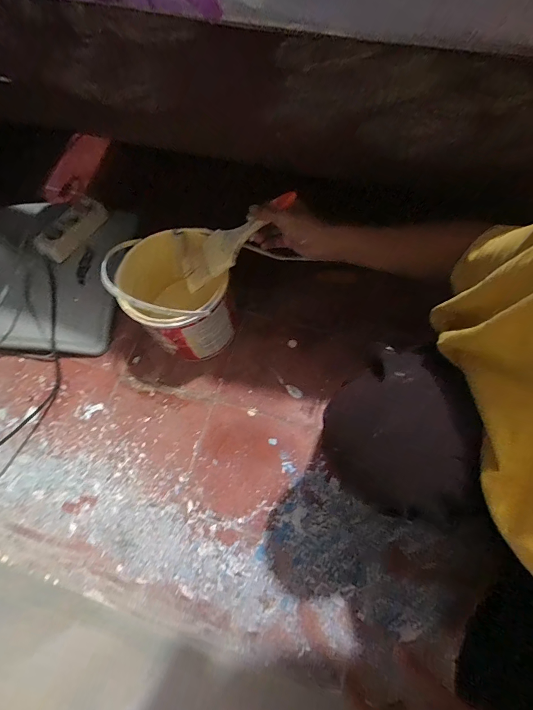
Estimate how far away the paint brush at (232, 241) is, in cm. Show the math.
Opposite edges: (184, 274), (296, 199)
Real span across the line of sight ~ 20.3 cm
Apparent span = sqrt((296 - 184)**2 + (274 - 199)**2) = 135 px
Focal length ~ 360 px
Distance = focal length * real span / apparent span = 360 * 20.3 / 135 = 54.1 cm
